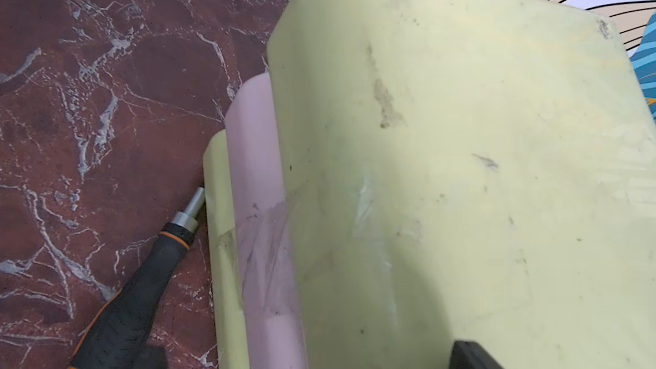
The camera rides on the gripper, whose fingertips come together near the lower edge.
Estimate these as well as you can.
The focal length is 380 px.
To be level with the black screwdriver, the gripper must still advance 110 mm.
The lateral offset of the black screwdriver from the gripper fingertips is 114 mm to the left.
